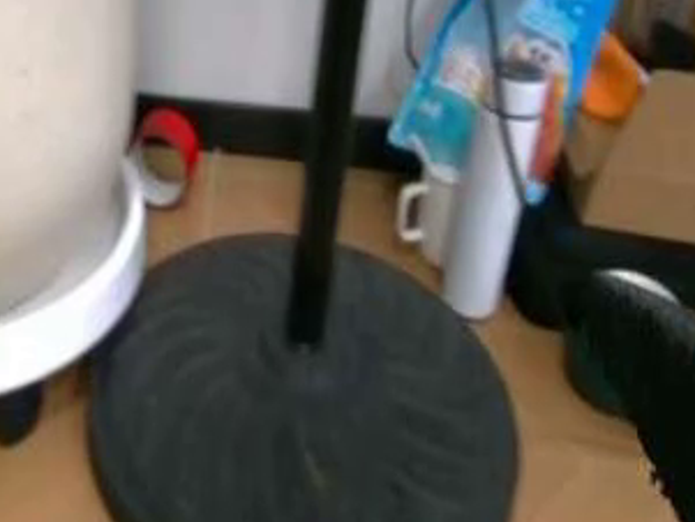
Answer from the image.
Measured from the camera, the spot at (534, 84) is 80 centimetres away.
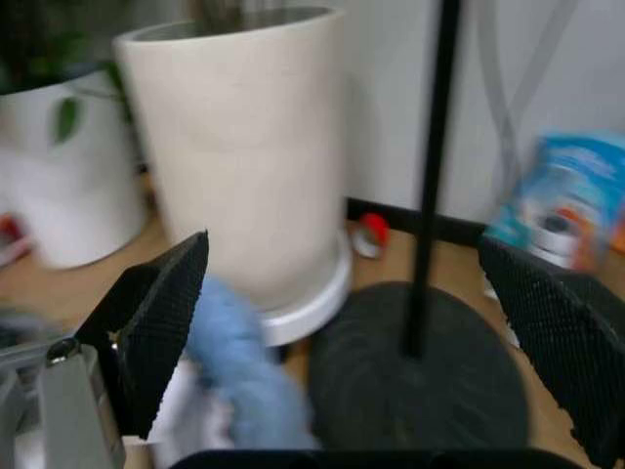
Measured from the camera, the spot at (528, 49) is 68 centimetres away.
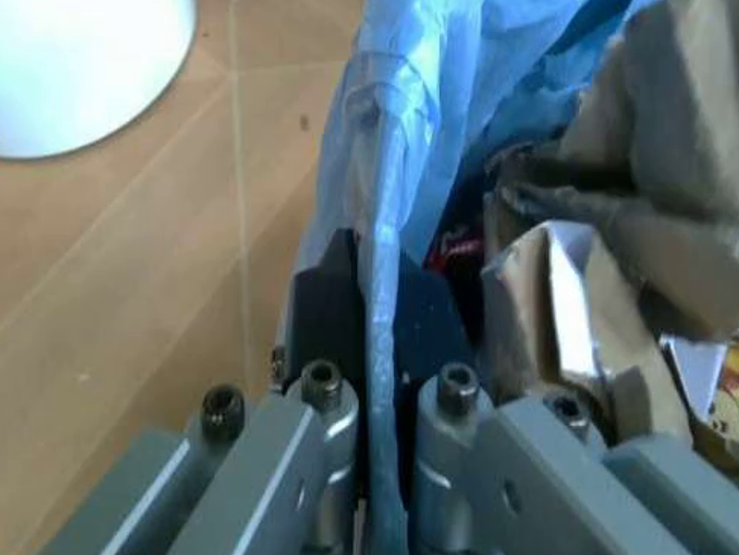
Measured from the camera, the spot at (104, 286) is 47 centimetres away.
